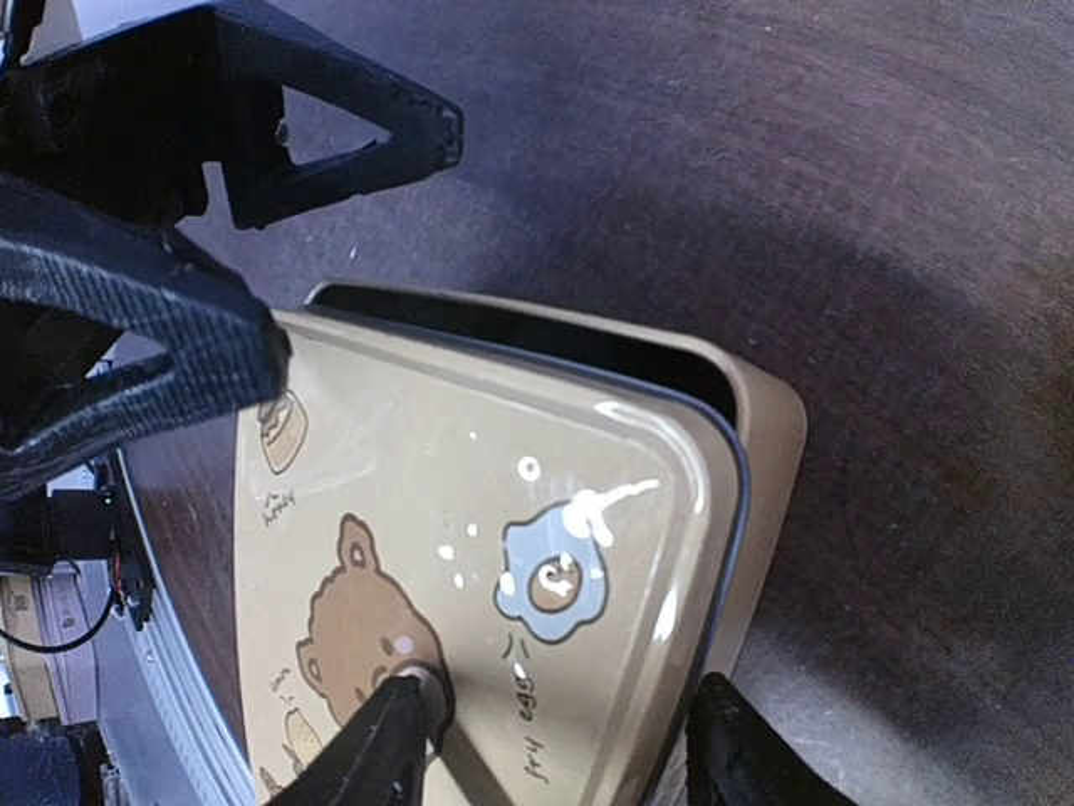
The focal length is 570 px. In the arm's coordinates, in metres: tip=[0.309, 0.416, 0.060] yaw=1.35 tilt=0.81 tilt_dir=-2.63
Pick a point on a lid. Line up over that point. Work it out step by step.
Lid: pixel (500, 528)
Spot straight below the gripper: (554, 704)
Gap right in the picture ≈ 0.004 m
Gap up in the picture ≈ 0.035 m
Picture right, in the arm's axes = (cos(yaw), sin(yaw)) = (cos(1.35), sin(1.35)) = (0.219, 0.976)
Picture up, in the arm's axes = (-sin(yaw), cos(yaw)) = (-0.976, 0.219)
Move = gap right · picture right + gap up · picture up = 0.004 · (0.219, 0.976) + 0.035 · (-0.976, 0.219) = (-0.033, 0.012) m
New position = tip + move = (0.309, 0.416) + (-0.033, 0.012) = (0.276, 0.428) m
Length of the move = √((-0.033)² + 0.012²) = 0.035 m
Lined up before moving (within 0.02 m)? 0.035 ≥ 0.02, so no
